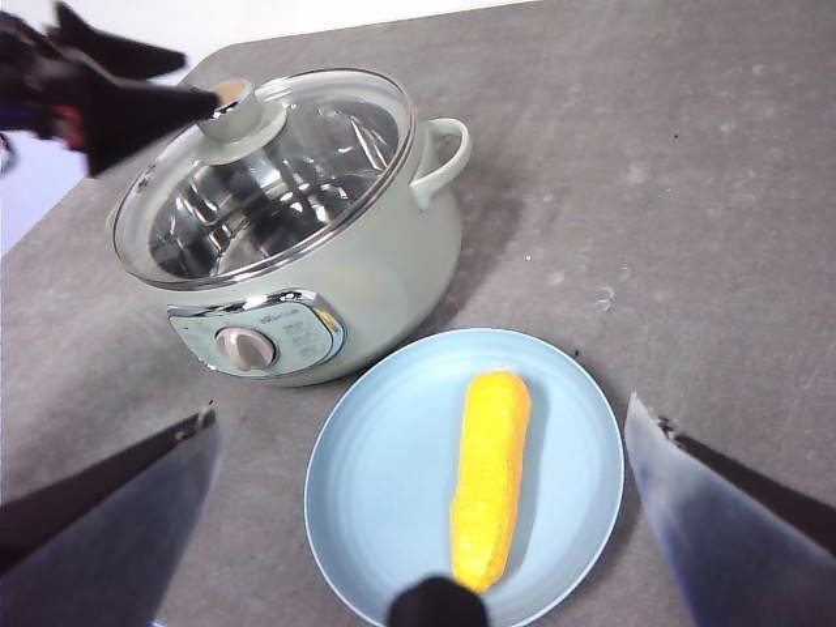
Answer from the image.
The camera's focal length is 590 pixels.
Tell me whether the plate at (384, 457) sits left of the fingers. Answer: yes
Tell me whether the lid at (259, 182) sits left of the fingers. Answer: yes
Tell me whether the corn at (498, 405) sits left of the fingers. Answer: no
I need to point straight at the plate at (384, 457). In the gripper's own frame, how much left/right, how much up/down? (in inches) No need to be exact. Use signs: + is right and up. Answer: (-1, -7)
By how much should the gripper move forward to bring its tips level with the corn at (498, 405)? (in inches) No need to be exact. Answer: 8
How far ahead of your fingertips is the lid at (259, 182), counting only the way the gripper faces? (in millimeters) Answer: 413
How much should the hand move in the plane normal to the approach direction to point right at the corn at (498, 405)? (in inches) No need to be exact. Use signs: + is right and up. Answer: (2, -4)
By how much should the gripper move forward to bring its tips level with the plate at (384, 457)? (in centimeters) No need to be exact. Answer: 22
